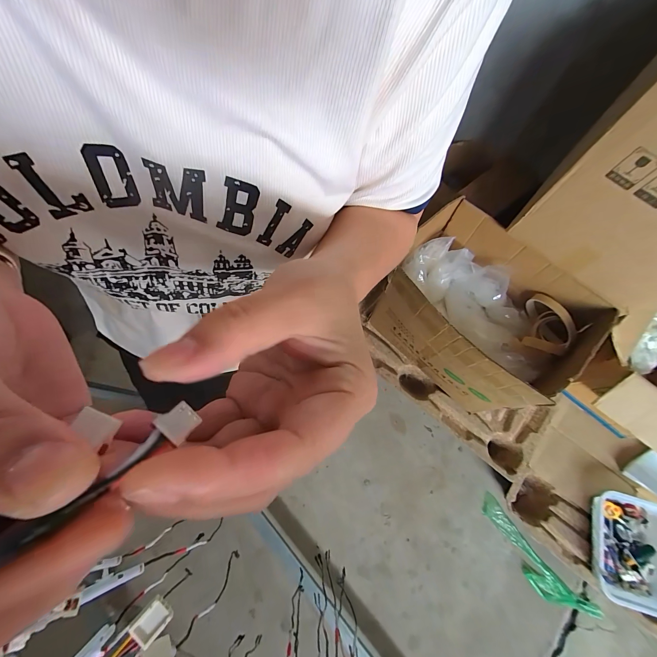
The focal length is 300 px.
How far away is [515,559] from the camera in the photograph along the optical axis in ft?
3.738

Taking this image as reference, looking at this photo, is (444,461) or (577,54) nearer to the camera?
(577,54)

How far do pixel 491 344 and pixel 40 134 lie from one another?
1106mm

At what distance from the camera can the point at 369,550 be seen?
110.3 cm

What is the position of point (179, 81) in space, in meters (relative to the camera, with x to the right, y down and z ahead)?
(-0.071, -0.118, 0.142)

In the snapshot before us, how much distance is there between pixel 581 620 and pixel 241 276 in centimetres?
165.1

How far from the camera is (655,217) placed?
0.618 metres

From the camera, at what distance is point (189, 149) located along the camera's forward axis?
0.537ft

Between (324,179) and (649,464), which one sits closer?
(324,179)

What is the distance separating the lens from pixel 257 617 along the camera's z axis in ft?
3.369

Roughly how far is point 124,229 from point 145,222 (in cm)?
1.4

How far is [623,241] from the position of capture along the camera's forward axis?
2.356 ft

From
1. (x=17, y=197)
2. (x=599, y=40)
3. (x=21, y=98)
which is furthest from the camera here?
(x=599, y=40)

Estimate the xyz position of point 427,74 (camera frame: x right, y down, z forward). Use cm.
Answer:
(5.7, -14.8, 17.2)

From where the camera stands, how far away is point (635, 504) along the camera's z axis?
1.062 m

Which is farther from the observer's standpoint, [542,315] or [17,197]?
[542,315]

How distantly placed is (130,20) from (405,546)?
1432 millimetres

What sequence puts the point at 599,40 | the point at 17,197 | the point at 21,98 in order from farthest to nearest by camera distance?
the point at 599,40
the point at 17,197
the point at 21,98

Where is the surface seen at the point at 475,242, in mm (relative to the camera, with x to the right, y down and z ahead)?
(498, -291, 1003)

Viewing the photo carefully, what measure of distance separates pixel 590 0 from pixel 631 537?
1.699 m

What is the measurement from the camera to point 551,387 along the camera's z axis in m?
0.787

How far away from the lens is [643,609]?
0.925 m

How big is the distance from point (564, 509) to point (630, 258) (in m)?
0.927
